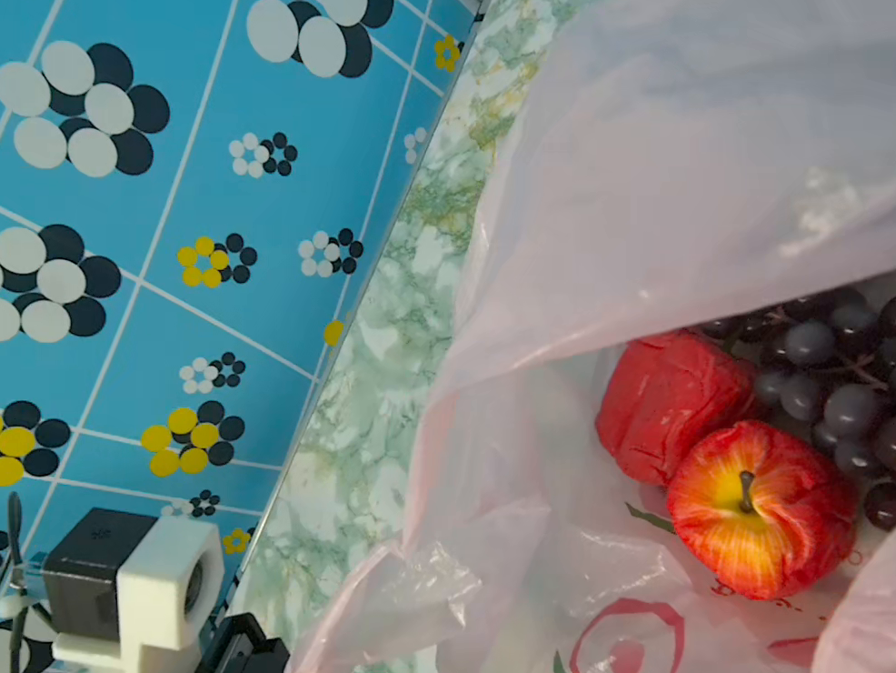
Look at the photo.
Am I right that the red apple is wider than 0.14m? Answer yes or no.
No
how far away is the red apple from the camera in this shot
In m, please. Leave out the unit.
0.237
